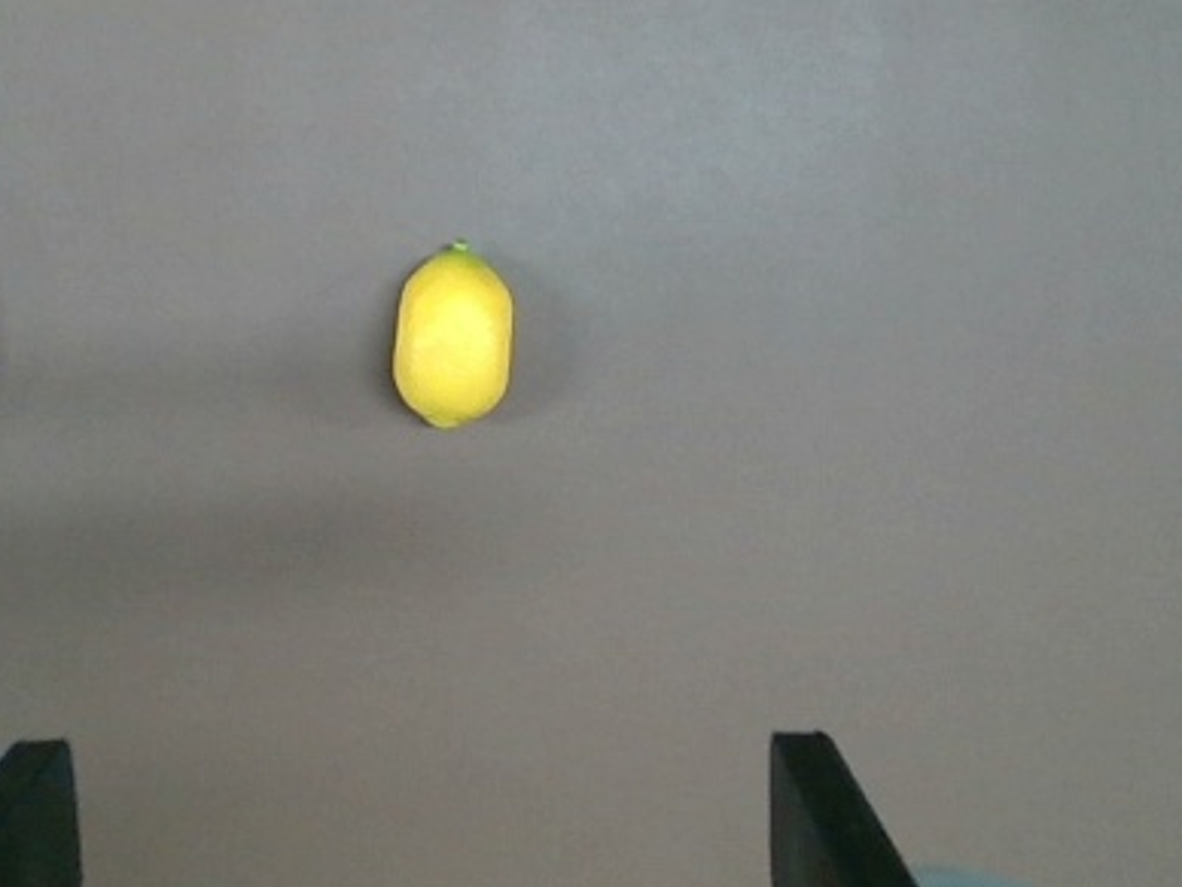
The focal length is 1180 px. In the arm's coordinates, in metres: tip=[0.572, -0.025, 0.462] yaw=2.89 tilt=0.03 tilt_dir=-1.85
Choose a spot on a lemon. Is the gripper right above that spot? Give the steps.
Lemon: pixel (452, 324)
Spot straight below the gripper: (472, 376)
Gap right in the image ≈ -0.009 m
Gap up in the image ≈ 0.027 m
Image right, in the arm's axes = (cos(yaw), sin(yaw)) = (cos(2.89), sin(2.89)) = (-0.969, 0.249)
Image up, in the arm's axes = (-sin(yaw), cos(yaw)) = (-0.249, -0.969)
Move = gap right × image right + gap up × image up = -0.009 × (-0.969, 0.249) + 0.027 × (-0.249, -0.969) = (0.002, -0.028) m
Target = tip + move = (0.572, -0.025) + (0.002, -0.028) = (0.574, -0.053) m
Distance to move = √(0.002² + (-0.028)²) = 0.028 m
Lined up (within 0.02 m)? 0.028 ≥ 0.02, so no
